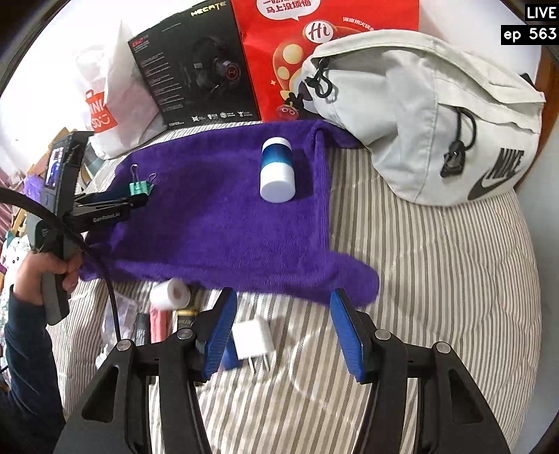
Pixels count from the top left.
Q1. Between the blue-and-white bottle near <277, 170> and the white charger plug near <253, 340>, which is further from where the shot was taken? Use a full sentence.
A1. Of the white charger plug near <253, 340> and the blue-and-white bottle near <277, 170>, the camera is farther from the blue-and-white bottle.

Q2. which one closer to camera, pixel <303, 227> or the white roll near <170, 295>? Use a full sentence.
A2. Measured from the camera, the closer of pixel <303, 227> and the white roll near <170, 295> is the white roll near <170, 295>.

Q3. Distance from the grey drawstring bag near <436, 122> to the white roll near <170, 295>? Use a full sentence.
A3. Measured in 3D, the distance from the white roll near <170, 295> to the grey drawstring bag near <436, 122> is 27.0 cm.

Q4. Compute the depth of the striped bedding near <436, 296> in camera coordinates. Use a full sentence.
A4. The range from the camera to the striped bedding near <436, 296> is 16.2 cm.

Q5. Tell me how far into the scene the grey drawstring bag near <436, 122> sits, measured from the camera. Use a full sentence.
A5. The grey drawstring bag near <436, 122> is at a depth of 12.3 cm.

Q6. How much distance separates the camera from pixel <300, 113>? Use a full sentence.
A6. By my estimate, pixel <300, 113> is 27.6 cm from the camera.

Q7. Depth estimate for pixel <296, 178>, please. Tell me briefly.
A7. In camera coordinates, pixel <296, 178> has a depth of 24.1 cm.

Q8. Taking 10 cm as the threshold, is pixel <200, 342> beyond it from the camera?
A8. nope

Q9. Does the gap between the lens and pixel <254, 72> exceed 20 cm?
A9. yep

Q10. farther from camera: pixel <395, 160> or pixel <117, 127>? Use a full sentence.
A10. Ranking pixel <395, 160> and pixel <117, 127> by depth, the farther comes out as pixel <117, 127>.

